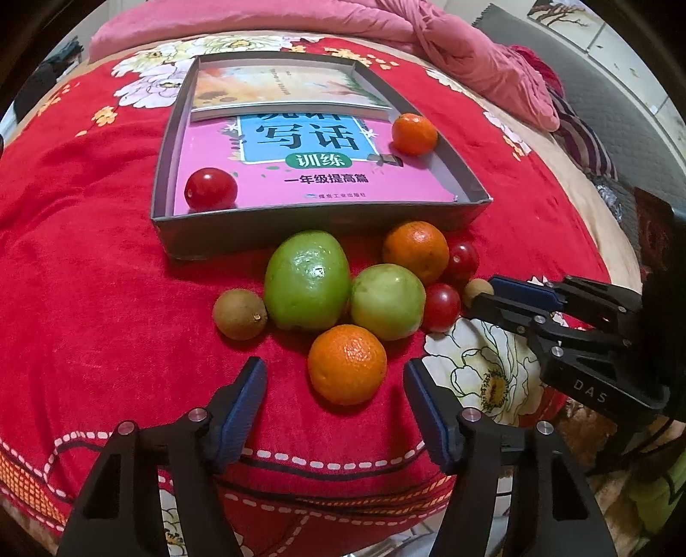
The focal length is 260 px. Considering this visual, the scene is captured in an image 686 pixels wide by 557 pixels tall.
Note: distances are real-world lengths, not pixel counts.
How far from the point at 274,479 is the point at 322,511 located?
0.111 feet

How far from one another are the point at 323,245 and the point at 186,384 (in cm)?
9.5

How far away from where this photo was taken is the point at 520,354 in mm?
168

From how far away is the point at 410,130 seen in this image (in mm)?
192

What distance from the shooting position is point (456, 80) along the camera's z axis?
0.490 m

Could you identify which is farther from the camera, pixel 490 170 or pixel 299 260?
pixel 490 170

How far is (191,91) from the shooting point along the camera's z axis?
0.584 feet

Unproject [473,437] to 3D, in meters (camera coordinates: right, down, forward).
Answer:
(0.040, 0.043, 0.062)

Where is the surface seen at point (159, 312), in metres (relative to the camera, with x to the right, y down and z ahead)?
(-0.090, 0.010, 0.111)

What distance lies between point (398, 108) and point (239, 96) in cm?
17.2

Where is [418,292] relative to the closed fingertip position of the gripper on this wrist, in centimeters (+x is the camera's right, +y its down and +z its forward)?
(4.2, -3.5, 0.2)

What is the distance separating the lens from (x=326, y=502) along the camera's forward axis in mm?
106

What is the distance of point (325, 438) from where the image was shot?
0.117 metres

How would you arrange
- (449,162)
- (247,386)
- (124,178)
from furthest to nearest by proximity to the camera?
(449,162) → (124,178) → (247,386)

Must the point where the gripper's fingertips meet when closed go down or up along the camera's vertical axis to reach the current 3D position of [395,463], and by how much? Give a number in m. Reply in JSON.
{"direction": "down", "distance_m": 0.059}

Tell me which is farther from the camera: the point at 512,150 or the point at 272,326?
the point at 512,150

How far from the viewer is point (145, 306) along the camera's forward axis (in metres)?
0.110

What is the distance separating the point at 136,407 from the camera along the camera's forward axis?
91mm

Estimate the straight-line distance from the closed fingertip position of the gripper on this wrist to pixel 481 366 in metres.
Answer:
0.102

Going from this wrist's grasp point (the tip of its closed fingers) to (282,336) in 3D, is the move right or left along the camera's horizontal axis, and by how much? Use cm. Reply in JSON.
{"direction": "left", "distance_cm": 2.8}

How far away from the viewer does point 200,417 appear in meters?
0.071

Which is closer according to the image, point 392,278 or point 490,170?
point 392,278

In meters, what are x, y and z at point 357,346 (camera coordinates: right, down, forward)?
(0.009, 0.024, 0.116)

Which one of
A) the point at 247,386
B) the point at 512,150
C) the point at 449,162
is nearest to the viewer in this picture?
the point at 247,386

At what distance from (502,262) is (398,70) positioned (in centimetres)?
38.3

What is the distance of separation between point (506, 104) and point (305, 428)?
2.907 feet

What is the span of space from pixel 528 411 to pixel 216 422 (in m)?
0.219
